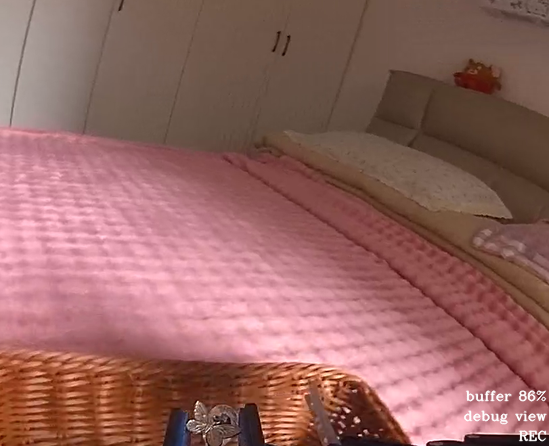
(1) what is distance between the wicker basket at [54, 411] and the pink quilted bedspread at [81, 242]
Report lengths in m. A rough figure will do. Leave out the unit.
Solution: 0.31
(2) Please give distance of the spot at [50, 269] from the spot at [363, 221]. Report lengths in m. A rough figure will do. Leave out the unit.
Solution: 0.77
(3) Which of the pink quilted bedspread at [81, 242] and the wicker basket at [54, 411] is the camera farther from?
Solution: pink quilted bedspread
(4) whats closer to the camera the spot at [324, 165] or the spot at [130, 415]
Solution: spot at [130, 415]
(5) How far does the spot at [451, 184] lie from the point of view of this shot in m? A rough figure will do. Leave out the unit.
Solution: 1.14
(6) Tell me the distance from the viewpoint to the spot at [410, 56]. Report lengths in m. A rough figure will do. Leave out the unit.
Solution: 2.02
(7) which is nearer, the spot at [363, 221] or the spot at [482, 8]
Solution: spot at [363, 221]
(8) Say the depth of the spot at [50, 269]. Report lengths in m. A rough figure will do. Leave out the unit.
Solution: 0.40
